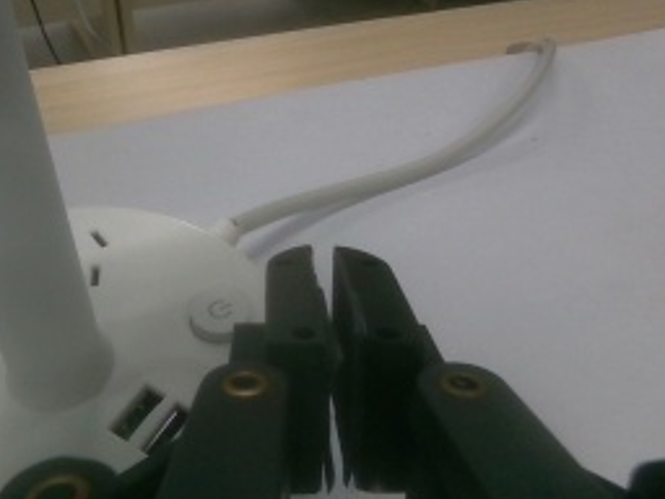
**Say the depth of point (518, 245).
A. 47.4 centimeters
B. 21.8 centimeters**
B. 21.8 centimeters

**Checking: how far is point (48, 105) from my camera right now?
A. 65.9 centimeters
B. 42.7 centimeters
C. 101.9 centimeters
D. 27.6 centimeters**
D. 27.6 centimeters

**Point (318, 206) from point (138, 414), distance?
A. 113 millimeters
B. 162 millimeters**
A. 113 millimeters

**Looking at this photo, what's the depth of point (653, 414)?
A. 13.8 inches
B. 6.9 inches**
B. 6.9 inches

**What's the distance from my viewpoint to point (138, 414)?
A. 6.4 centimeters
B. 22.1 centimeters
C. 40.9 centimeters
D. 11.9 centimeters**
D. 11.9 centimeters

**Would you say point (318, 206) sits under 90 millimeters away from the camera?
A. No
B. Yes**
A. No

